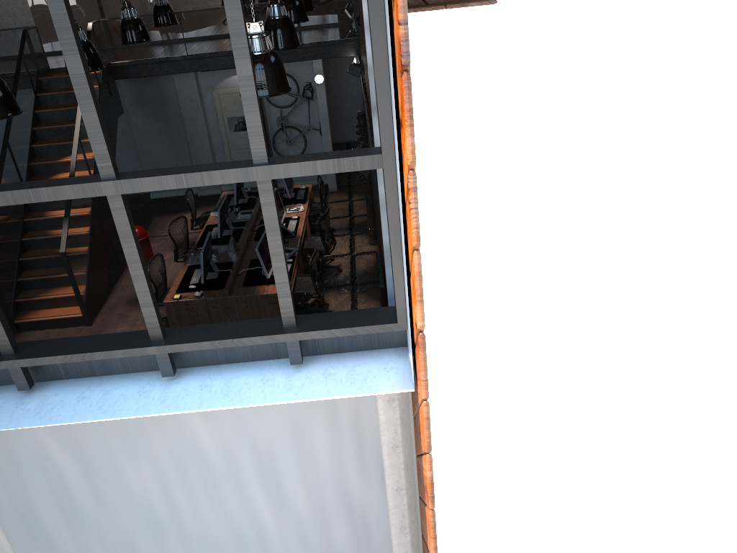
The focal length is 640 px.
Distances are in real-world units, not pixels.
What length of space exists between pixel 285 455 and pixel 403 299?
4.92 ft

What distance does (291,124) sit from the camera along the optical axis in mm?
13481

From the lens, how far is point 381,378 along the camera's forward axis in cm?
297

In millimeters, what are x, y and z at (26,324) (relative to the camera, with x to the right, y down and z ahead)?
(-5235, 732, 9763)

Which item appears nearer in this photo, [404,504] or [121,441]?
[121,441]

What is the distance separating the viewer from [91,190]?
102 inches

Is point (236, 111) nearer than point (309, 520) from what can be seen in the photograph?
No

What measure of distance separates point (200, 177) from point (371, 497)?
2387mm

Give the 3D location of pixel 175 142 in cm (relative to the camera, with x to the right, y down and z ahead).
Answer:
(-421, -292, 1395)

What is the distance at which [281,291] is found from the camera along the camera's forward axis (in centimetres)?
287

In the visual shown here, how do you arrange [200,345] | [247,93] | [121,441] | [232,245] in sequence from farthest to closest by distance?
[232,245] > [121,441] > [200,345] > [247,93]

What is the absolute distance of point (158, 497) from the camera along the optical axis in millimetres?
3937

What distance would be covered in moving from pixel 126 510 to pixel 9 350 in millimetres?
1514

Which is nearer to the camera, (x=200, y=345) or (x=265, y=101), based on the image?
(x=200, y=345)

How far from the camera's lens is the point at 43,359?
116 inches

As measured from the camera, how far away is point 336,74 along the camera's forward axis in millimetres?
16145

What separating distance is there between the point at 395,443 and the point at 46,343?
1.98 meters

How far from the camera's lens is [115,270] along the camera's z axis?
11409 millimetres

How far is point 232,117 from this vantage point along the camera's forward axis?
13726 millimetres

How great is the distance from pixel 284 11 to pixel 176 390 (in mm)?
5426

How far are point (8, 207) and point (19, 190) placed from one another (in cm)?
851

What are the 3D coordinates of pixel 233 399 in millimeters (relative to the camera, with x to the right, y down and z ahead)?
(-619, 563, 2930)

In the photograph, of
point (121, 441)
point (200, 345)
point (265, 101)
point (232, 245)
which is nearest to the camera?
point (200, 345)
